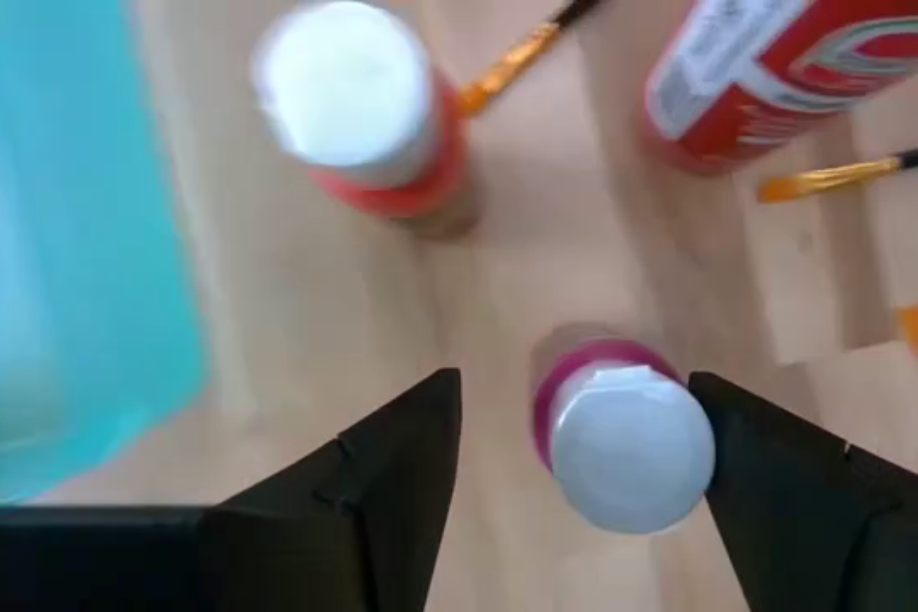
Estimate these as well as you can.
The red bottle at [769, 65] has a depth from the camera of 108 mm.
The breadth of the white cap at [633, 434] is about 27 mm.
The white cap at [633, 434] sits 90 mm from the camera.
